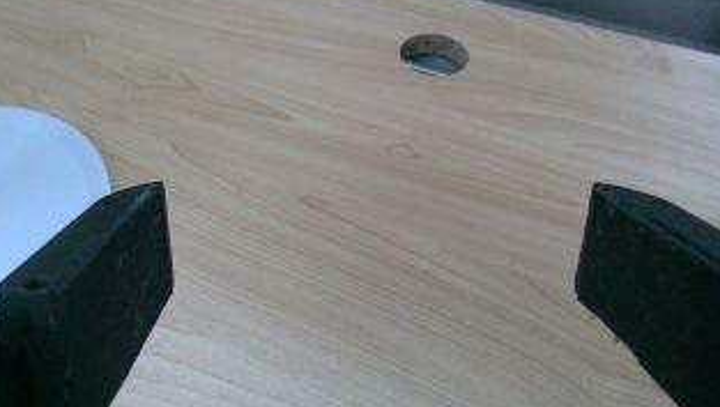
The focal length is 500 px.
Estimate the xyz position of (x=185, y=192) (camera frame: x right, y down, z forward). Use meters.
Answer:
(-0.098, -0.006, 0.275)

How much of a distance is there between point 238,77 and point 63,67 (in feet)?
0.42

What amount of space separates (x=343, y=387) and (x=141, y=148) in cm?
18.4

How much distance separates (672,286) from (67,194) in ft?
0.89

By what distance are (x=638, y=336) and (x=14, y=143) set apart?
317mm

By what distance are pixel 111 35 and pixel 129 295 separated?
0.35 meters

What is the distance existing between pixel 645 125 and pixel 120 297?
0.33 m

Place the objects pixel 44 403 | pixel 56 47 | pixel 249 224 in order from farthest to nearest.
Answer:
1. pixel 56 47
2. pixel 249 224
3. pixel 44 403

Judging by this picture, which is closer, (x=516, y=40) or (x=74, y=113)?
(x=74, y=113)

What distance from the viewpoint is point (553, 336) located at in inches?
9.30

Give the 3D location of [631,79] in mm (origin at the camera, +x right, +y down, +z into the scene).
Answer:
(185, -86, 348)

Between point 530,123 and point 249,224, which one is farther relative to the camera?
point 530,123

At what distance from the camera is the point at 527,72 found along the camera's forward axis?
34.8cm

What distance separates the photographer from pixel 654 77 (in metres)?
0.35

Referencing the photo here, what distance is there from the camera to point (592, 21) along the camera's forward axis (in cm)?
139.0

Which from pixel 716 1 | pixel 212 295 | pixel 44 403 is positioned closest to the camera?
pixel 44 403

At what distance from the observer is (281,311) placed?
237 millimetres

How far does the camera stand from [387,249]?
0.849ft

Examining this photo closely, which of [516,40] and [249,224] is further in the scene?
[516,40]

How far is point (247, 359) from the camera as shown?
0.22m

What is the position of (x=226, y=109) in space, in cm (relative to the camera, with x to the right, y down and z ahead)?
(-8.7, -6.1, 31.7)

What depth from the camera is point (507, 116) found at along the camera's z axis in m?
0.32

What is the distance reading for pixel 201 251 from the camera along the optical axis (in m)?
0.25
